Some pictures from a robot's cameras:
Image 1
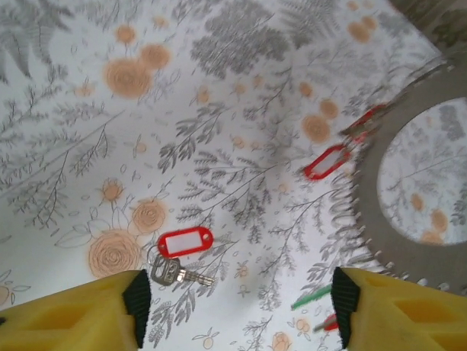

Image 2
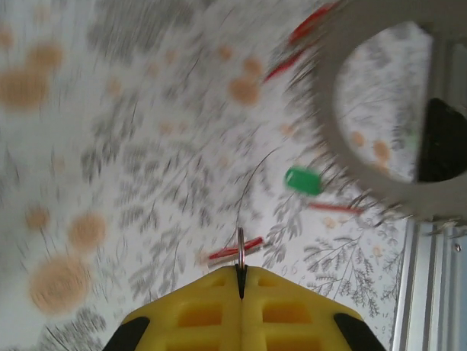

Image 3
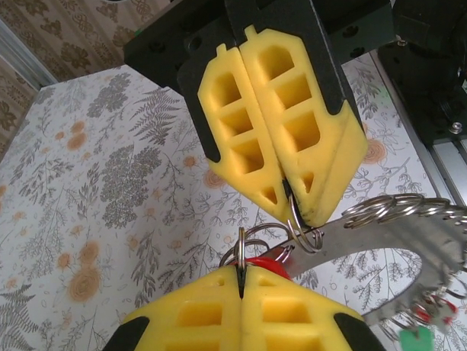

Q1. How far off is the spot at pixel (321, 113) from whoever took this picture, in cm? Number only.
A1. 8.7

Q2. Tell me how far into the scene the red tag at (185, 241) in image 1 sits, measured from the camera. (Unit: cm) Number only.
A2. 26.0

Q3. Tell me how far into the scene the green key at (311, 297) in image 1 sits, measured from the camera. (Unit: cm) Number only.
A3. 28.4

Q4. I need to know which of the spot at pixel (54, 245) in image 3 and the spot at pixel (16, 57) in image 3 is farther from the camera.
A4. spot at pixel (16, 57) in image 3

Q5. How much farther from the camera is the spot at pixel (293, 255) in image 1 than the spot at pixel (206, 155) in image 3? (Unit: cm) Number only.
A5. 18.7

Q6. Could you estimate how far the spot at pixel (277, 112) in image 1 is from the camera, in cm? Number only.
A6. 34.9

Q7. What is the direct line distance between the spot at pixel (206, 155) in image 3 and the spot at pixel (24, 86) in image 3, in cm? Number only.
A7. 81.0

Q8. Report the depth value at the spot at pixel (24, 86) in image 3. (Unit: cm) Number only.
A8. 71.2

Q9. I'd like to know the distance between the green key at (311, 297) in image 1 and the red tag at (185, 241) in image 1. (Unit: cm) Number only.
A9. 13.3

